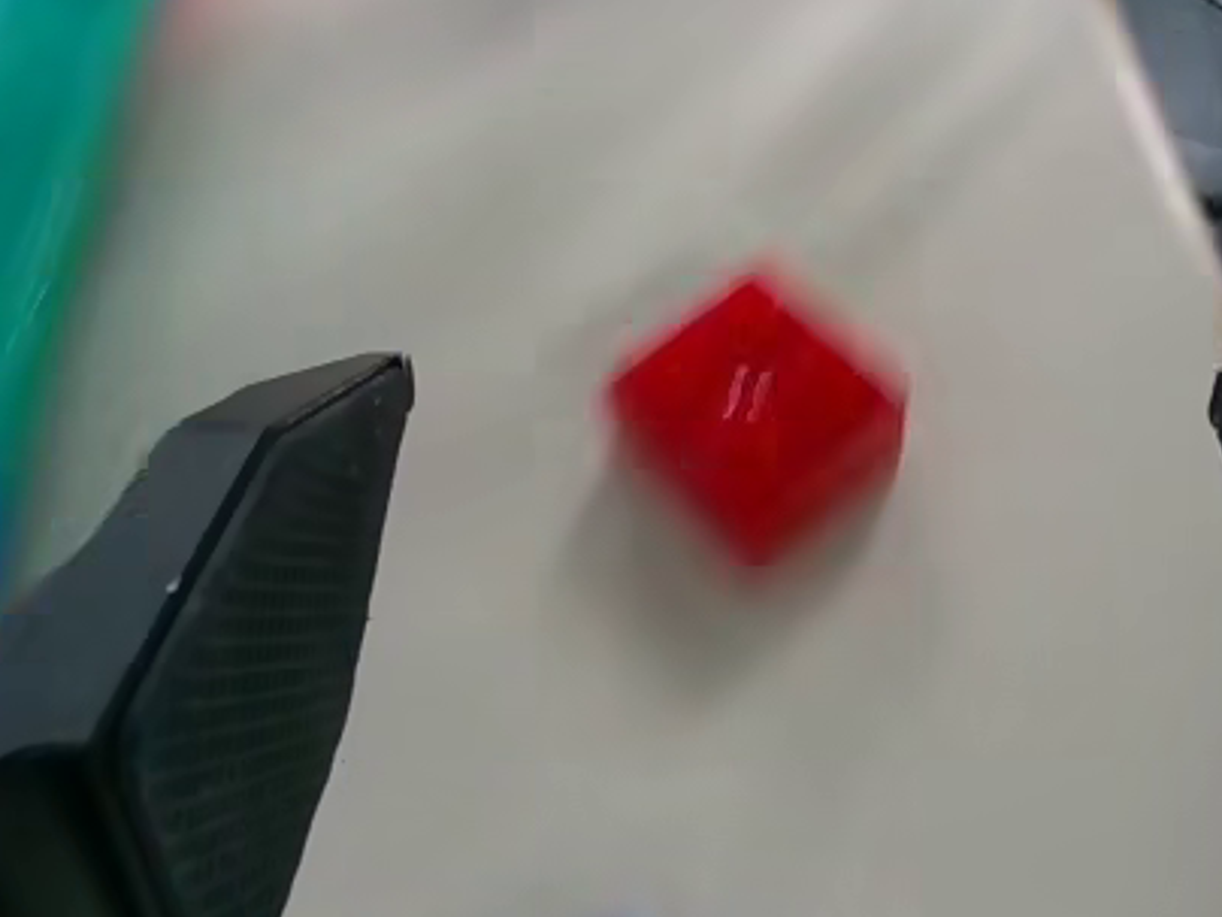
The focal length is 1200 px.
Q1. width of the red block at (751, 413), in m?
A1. 0.036 m

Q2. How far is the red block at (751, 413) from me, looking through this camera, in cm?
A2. 17.5 cm

